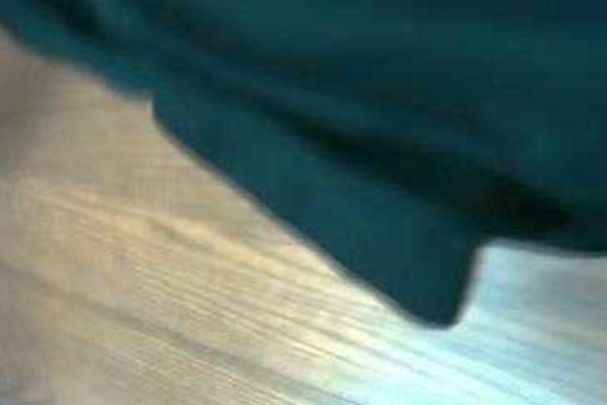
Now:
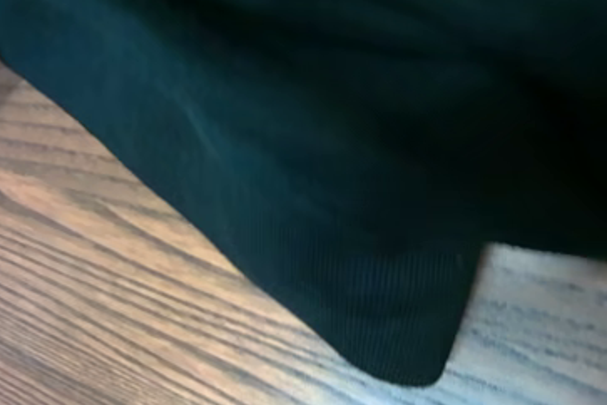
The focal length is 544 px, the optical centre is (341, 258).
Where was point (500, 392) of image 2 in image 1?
[488, 333]
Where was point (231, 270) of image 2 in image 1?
[330, 272]
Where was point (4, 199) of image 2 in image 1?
[176, 237]
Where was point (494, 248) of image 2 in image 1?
[479, 252]
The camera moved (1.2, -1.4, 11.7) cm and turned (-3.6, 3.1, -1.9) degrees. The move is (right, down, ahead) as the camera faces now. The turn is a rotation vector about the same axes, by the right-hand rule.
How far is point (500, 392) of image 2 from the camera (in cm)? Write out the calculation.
Same point in image 1: (488, 333)
Lens distortion: small
Corrected for the turn = (488, 333) rotated by (3.6, -3.1, 1.9) degrees = (454, 302)
Parallax in y = 302 - 392 = -90 px
Pixels from centre = 302 - 258 = 44 px
Depth = (focal length * move down - pixels from centre * move ahead) / parallax = (544 * (-1.4) - 44 * 11.7) / (-90) = (-761.6 - 514.8) / (-90) = -1276.4 / (-90) = 14.2 cm
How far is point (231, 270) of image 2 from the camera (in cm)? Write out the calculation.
Same point in image 1: (330, 272)
Lens distortion: small
Corrected for the turn = (330, 272) rotated by (3.6, -3.1, 1.9) degrees = (301, 237)
Parallax in x = 301 - 231 = 70 px
Pixels from centre = 301 - 341 = -40 px
Depth = (focal length * move right - pixels from centre * move ahead) / parallax = (544 * 1.2 - (-40) * 11.7) / 70 = (652.8 - (-468)) / 70 = 1120.8 / 70 = 16.0 cm
